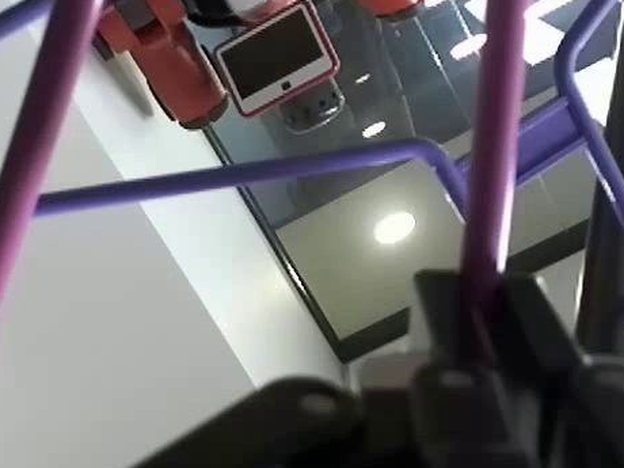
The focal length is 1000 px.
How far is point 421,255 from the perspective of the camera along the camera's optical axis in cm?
354.7

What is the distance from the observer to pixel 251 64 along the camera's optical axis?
2.350 meters

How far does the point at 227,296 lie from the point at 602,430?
2472 mm

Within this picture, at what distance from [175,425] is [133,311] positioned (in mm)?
317

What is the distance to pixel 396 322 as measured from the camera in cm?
350.0

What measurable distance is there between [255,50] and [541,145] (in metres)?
2.072

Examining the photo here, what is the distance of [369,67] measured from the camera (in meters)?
3.600

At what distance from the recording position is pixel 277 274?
3.313 metres

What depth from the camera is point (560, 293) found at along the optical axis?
3.091 m

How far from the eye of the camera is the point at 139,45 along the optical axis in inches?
94.96

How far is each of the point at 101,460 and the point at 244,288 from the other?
63.2 cm

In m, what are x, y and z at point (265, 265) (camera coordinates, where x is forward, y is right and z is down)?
(3.199, -0.152, 0.100)

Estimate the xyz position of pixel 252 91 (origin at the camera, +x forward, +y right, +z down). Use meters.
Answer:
(2.350, -0.141, -0.337)

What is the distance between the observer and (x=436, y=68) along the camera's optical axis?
142.11 inches

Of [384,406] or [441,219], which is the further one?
[441,219]

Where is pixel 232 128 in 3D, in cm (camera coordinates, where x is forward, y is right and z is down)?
(332.5, -26.7, -35.4)

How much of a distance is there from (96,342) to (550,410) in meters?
2.295

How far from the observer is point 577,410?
0.408ft

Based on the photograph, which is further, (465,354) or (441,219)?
(441,219)

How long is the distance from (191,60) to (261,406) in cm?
238.3
